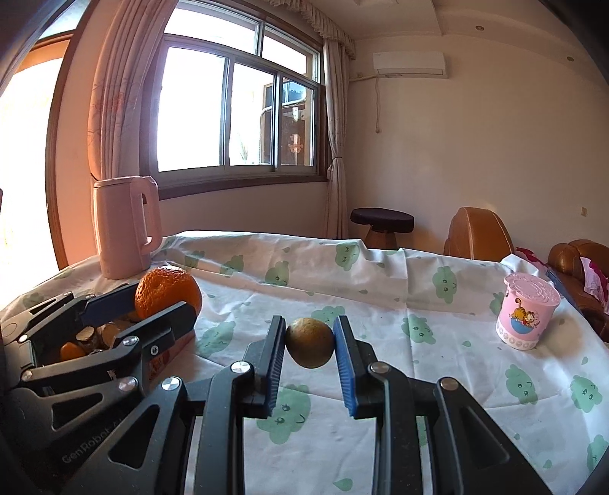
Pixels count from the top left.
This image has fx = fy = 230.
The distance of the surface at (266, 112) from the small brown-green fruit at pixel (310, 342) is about 200.6 cm.
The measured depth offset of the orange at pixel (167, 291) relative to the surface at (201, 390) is 5.1 cm.
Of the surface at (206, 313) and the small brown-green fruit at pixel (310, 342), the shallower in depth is the small brown-green fruit at pixel (310, 342).
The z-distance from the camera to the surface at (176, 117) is 104.6 cm.
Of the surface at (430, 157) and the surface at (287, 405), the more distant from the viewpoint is the surface at (430, 157).
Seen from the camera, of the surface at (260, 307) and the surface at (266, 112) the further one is the surface at (266, 112).
